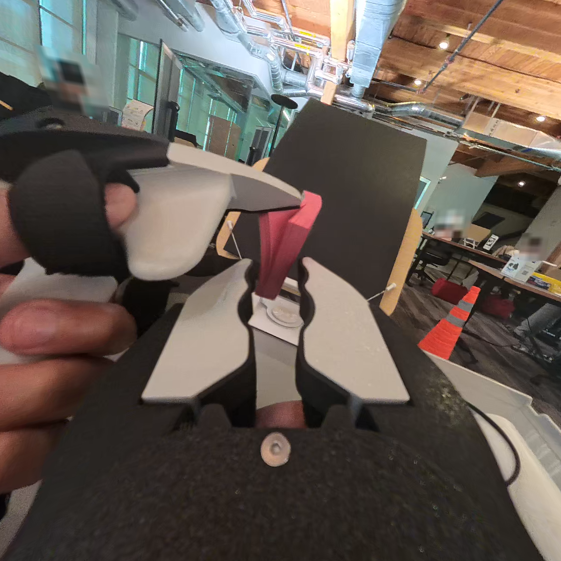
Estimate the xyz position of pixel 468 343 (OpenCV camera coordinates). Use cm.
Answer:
(200.8, 67.1, 264.4)

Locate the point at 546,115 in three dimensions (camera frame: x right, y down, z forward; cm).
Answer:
(417.6, -260.0, 388.0)

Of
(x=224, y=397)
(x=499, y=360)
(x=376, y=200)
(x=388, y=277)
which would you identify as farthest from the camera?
(x=499, y=360)

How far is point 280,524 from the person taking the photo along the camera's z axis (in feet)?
0.132

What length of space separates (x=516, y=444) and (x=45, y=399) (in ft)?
1.588

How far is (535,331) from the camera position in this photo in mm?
3258

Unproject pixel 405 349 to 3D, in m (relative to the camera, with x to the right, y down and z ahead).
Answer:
(0.039, 0.021, 0.076)

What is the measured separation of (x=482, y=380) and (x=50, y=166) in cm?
54.2

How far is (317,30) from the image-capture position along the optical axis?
4.152m

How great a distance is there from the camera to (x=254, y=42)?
4.167 m

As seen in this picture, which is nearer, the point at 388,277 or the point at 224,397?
the point at 224,397

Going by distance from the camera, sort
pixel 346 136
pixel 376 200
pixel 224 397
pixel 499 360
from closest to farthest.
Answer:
pixel 224 397
pixel 376 200
pixel 346 136
pixel 499 360

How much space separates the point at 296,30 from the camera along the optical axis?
3.926 metres

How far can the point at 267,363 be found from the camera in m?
0.415

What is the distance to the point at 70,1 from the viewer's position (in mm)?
4161

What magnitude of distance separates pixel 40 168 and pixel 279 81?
19.682 feet

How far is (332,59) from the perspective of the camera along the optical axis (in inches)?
156.01

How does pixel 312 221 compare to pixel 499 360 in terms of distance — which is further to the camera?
pixel 499 360

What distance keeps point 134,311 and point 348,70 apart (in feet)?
16.997

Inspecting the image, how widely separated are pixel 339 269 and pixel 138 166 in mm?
369

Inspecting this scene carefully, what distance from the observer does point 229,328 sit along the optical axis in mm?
82

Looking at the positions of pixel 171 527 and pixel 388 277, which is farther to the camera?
pixel 388 277

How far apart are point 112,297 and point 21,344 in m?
0.036
